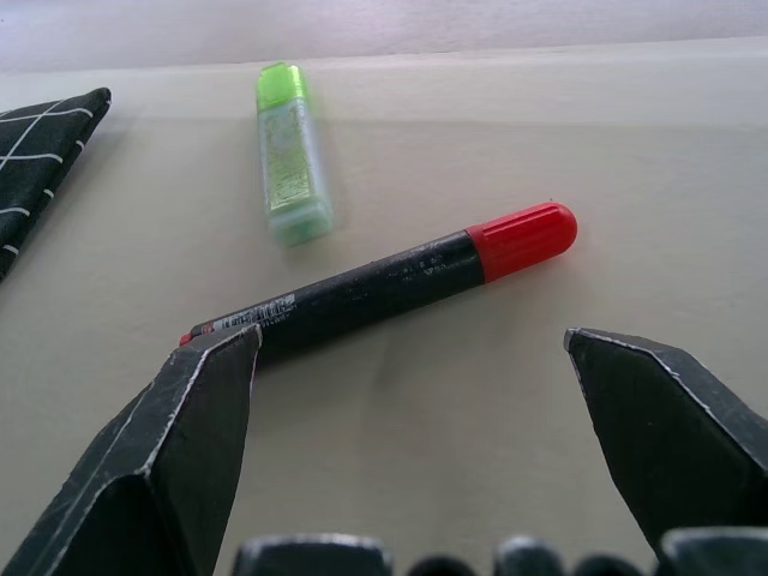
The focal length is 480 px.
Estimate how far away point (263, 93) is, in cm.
21.9
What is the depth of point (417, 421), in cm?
12.3
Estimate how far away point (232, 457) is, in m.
0.077
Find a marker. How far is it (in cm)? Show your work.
Pixel: (473, 257)
Opposite edges: (371, 263), (390, 316)
Size in pixels = sqrt((390 - 371)^2 + (316 - 263)^2) = 56 px
True size: about 1.7 cm
Depth = focal length * true size / size in pixels = 480 * 1.7 / 56 = 14.6 cm
